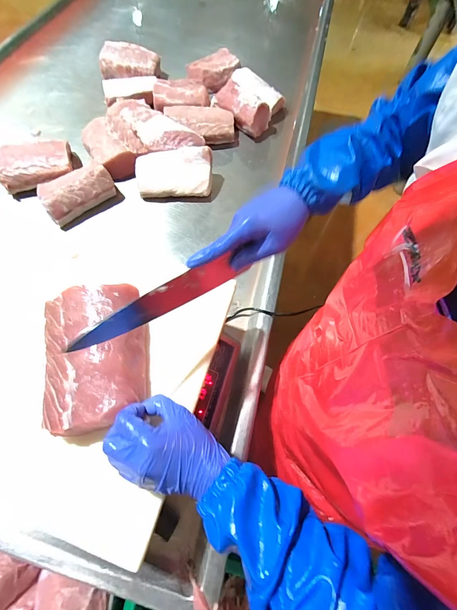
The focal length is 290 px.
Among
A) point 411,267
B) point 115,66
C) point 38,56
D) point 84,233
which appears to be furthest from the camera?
point 38,56

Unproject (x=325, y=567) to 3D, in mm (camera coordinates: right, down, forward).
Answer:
(85, 230, 275)

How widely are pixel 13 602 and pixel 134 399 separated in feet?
1.429

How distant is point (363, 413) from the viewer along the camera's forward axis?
0.216 m

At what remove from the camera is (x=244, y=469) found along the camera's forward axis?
32.5 cm

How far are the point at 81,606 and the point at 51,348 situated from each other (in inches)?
17.35

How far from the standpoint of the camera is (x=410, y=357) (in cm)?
18.4

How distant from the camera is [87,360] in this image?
14.06 inches

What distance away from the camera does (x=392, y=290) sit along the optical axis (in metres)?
0.213

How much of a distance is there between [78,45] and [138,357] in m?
1.417

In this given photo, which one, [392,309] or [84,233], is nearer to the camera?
[392,309]

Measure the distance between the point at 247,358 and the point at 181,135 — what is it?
571mm

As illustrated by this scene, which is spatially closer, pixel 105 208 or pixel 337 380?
pixel 337 380

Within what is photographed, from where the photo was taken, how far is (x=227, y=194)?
0.723 metres

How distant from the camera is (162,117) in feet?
2.392

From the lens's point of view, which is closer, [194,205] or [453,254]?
[453,254]

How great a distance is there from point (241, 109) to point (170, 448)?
2.726 feet

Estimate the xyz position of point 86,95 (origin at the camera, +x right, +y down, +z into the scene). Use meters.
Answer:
(-0.447, -0.661, 0.849)

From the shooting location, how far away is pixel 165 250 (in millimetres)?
643

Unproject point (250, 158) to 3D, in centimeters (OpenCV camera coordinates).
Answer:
(5.9, -40.6, 77.0)

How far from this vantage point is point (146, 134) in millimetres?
714

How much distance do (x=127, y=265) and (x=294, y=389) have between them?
452 mm

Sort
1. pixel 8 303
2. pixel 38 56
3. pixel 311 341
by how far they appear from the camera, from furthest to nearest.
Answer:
pixel 38 56
pixel 8 303
pixel 311 341
